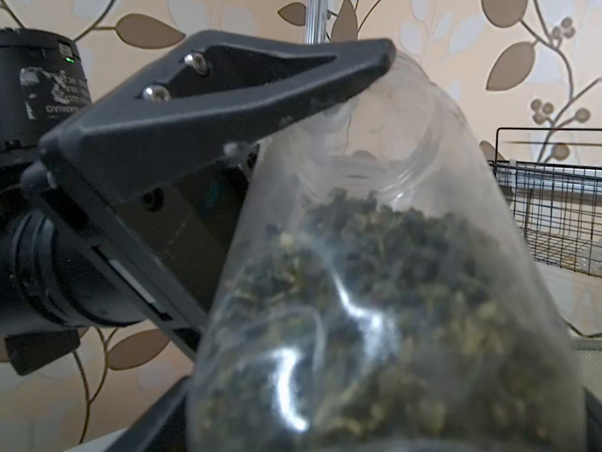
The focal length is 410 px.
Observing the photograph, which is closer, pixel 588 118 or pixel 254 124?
pixel 254 124

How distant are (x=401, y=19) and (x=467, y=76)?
202 mm

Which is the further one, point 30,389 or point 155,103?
point 30,389

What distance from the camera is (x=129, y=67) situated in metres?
0.75

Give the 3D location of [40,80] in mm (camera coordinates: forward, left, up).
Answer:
(208, 119, 65)

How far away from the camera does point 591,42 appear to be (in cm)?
47.0

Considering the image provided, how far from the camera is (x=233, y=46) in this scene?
143 mm

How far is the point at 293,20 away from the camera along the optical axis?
913mm

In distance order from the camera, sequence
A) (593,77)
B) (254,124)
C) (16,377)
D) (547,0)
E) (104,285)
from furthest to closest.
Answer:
(16,377)
(547,0)
(593,77)
(104,285)
(254,124)

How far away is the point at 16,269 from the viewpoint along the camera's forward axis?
0.655 feet

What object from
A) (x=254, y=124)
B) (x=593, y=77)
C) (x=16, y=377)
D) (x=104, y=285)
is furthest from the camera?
(x=16, y=377)

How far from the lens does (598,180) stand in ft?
1.47

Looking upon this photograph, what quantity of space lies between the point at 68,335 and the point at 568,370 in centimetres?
24.9

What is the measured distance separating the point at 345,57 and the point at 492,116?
573 millimetres

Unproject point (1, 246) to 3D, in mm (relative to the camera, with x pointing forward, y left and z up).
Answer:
(204, 127, -6)

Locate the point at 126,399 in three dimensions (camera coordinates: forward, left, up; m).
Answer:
(0.861, 0.308, -0.288)

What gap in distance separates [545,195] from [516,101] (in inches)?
5.72

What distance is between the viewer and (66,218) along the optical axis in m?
0.15

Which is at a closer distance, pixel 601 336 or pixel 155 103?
pixel 155 103

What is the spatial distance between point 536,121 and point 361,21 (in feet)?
1.50

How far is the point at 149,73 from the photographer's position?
137 millimetres

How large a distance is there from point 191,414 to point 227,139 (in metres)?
0.06

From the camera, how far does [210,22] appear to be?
0.81 m
